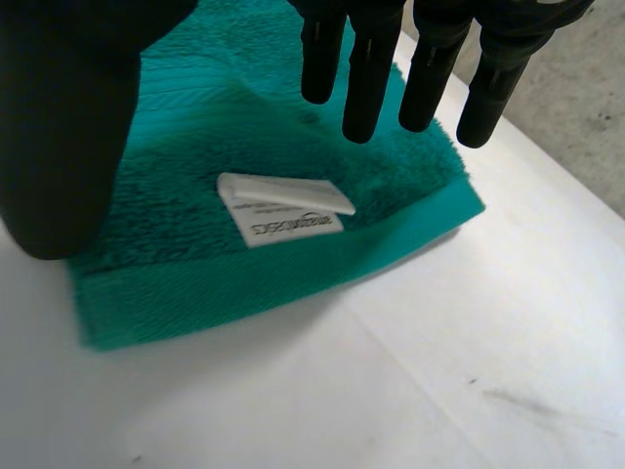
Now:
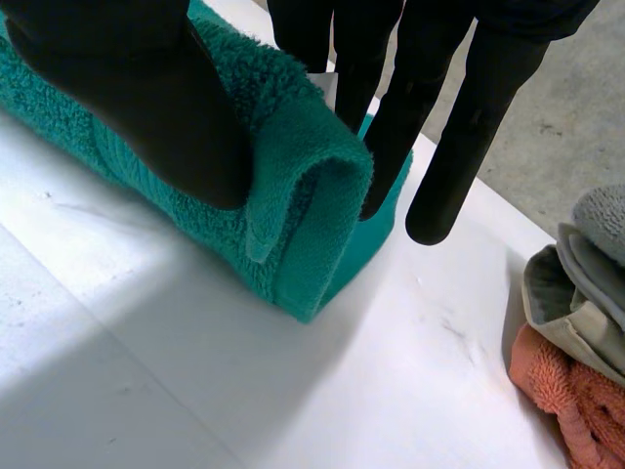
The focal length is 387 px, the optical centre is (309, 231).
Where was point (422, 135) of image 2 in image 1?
[600, 201]
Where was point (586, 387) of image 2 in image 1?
out of view
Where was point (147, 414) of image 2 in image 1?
out of view
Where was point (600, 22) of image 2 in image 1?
out of view
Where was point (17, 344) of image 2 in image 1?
out of view
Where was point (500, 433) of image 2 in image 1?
out of view
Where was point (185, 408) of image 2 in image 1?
out of view
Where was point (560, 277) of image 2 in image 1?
out of view
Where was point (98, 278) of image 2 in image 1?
out of view
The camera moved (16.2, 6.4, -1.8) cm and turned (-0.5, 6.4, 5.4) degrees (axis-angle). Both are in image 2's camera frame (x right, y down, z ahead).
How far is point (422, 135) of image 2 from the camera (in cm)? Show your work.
Same point in image 1: (600, 201)
Lens distortion: small
With the camera's turn undone = (600, 201) rotated by (0.5, -6.4, -5.4) degrees = (534, 176)
Shift in x = 534 - 422 = 112 px
Pixels from centre = 534 - 309 = 225 px
Depth = (focal length * move right - pixels from centre * move ahead) / shift = (387 * 16.2 - 225 * (-1.8)) / 112 = (6269.4 - (-405)) / 112 = 6674.4 / 112 = 59.6 cm
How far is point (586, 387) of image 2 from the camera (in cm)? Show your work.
Same point in image 1: out of view, so can't triangulate
Estimated depth ≈ 20.9 cm
